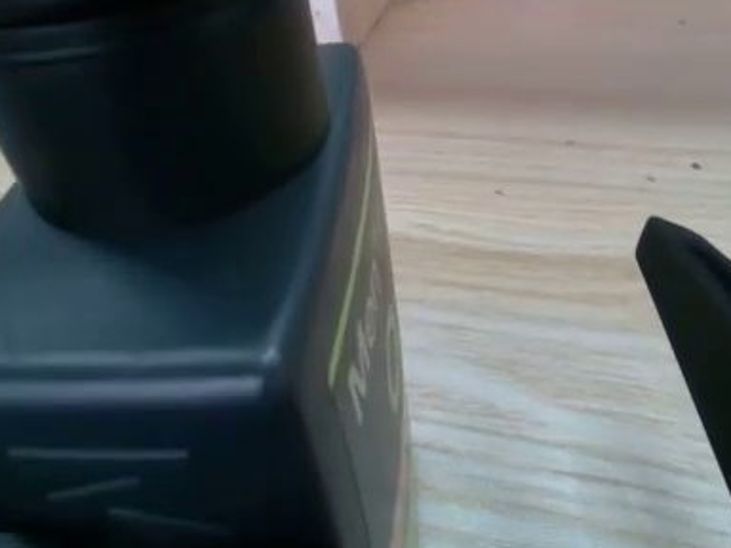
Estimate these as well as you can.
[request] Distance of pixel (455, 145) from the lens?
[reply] 9.0 in or so.
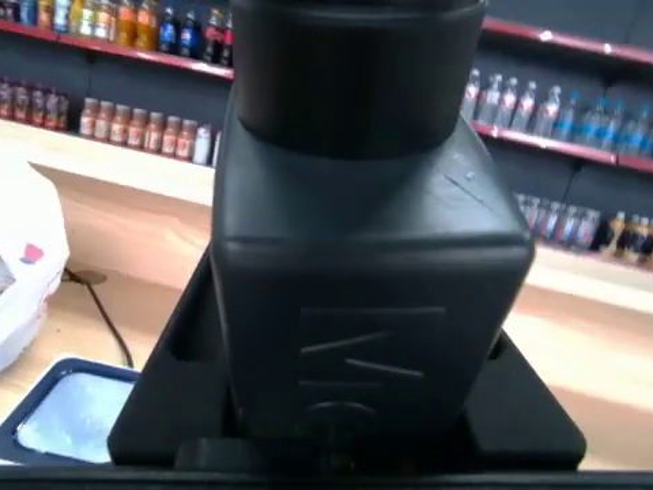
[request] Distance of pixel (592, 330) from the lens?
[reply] 22.1 in or so.
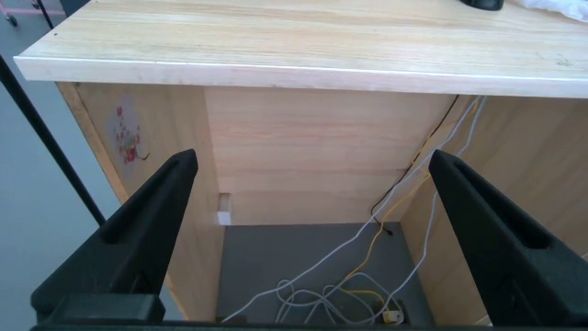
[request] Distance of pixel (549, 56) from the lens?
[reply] 12.3 in or so.
